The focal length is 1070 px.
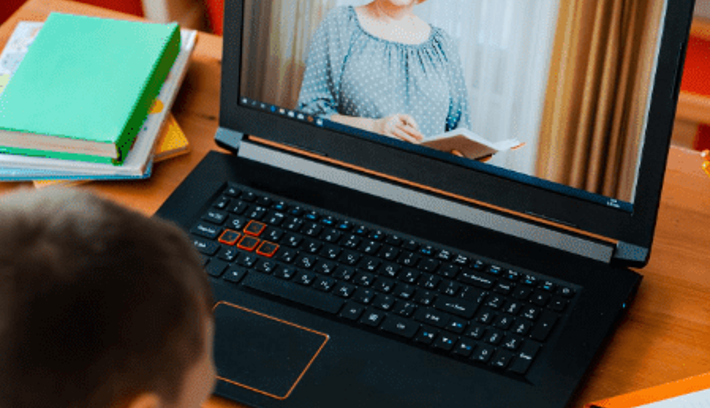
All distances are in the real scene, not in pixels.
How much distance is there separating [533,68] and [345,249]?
24cm

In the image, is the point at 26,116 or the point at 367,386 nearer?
the point at 367,386

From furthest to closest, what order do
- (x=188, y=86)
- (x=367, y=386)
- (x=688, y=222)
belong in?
(x=188, y=86), (x=688, y=222), (x=367, y=386)

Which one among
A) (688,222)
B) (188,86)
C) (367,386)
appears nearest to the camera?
(367,386)

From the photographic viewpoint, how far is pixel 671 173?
3.59 ft

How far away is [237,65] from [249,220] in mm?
160

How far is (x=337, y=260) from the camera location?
97 centimetres

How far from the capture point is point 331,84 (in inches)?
40.4

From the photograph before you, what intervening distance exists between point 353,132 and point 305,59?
0.27ft

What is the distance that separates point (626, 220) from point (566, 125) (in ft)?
0.33

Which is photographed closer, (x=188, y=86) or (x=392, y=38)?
(x=392, y=38)

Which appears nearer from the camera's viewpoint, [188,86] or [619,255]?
[619,255]

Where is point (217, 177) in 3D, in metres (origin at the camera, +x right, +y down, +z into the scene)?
(-0.14, -0.03, 1.08)

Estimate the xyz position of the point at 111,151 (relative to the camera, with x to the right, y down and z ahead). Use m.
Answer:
(-0.24, -0.05, 1.07)

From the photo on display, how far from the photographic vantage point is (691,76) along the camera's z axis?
1.88 metres

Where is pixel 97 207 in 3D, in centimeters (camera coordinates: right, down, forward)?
(-14, 0, 58)

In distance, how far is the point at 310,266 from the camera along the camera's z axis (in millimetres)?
969

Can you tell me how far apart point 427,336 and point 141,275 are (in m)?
0.38

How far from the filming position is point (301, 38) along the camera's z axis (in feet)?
3.36

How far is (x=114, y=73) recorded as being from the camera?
113cm

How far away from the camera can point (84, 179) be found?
3.58 feet

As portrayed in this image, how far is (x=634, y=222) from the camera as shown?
94 cm
